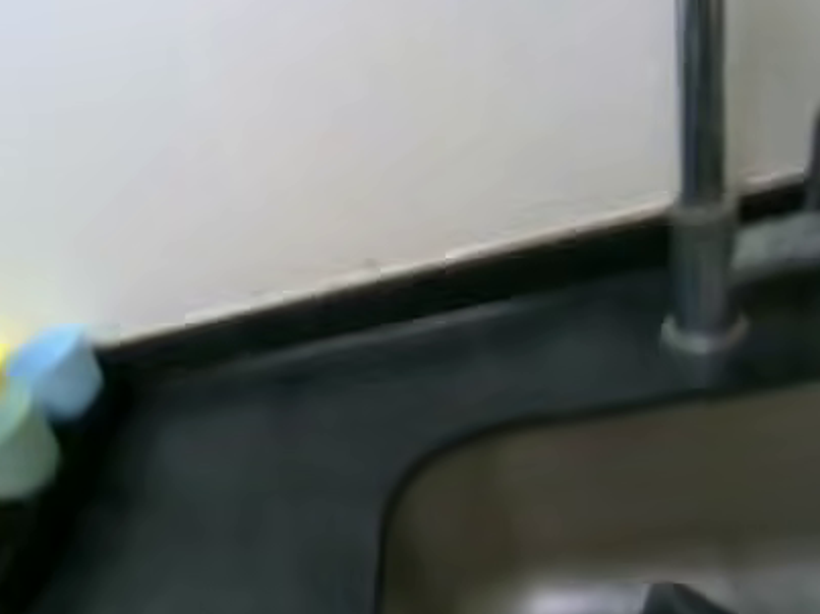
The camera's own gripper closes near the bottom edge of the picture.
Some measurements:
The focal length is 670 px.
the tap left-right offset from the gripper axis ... right by 24 centimetres
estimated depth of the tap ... 39 centimetres
